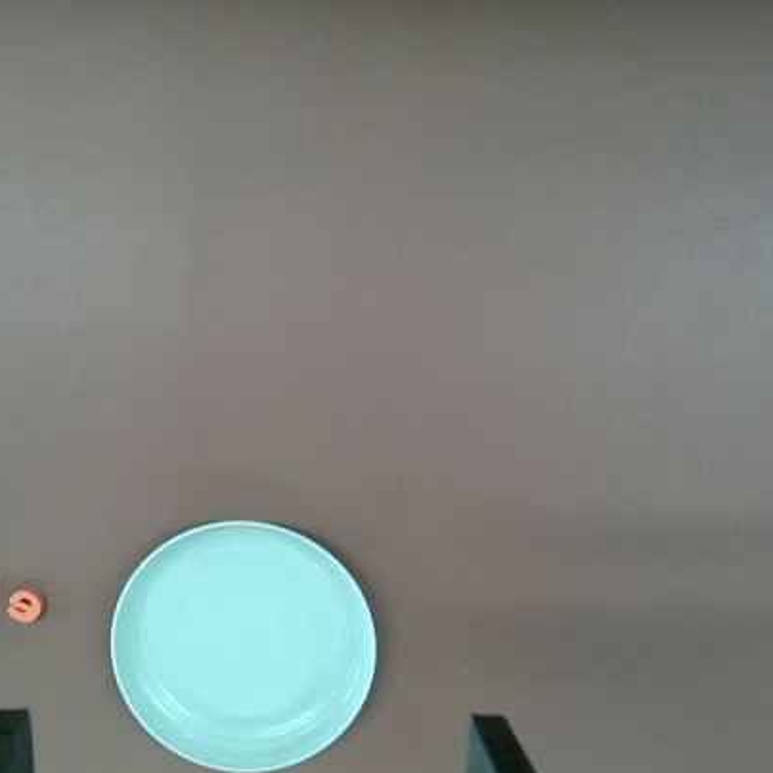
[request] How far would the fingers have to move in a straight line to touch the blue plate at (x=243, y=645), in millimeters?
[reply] 415
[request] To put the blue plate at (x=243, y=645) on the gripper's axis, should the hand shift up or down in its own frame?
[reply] down
